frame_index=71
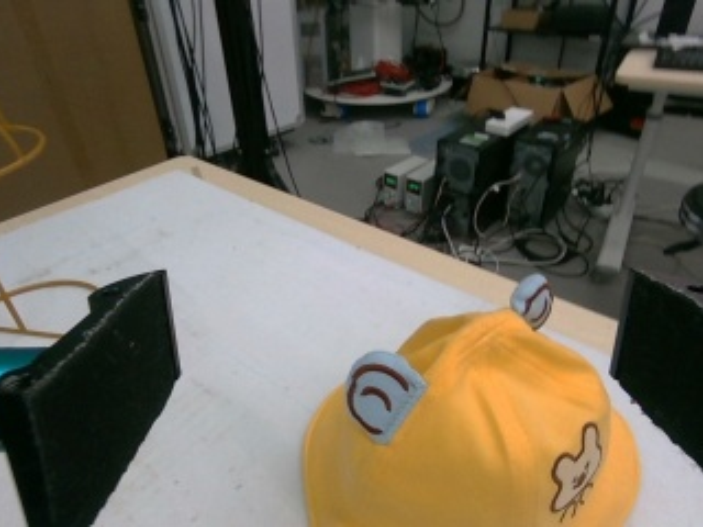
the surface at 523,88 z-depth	2.4 m
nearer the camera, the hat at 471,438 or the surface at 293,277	the hat at 471,438
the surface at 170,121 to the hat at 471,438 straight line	2.2 m
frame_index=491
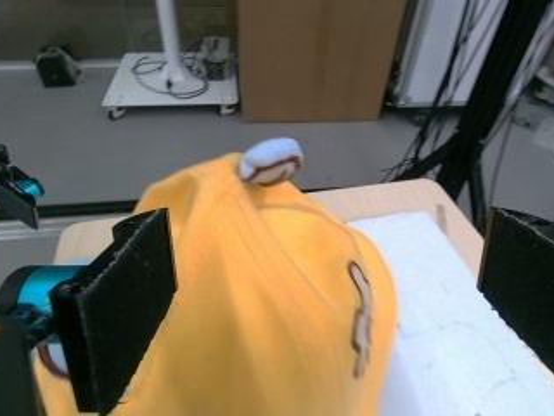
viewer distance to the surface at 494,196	1.6 m
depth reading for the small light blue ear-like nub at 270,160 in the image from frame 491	0.2 m
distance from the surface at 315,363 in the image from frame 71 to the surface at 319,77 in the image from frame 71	3.0 m
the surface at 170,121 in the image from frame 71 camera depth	2.1 m
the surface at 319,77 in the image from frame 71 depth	3.1 m
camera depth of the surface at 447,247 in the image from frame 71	1.7 m
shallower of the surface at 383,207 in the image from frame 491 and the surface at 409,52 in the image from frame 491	the surface at 383,207 in the image from frame 491
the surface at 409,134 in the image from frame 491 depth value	1.9 m
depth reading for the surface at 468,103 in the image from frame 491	1.2 m
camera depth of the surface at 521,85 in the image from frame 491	2.0 m
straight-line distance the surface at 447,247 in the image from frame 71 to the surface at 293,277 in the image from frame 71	1.3 m
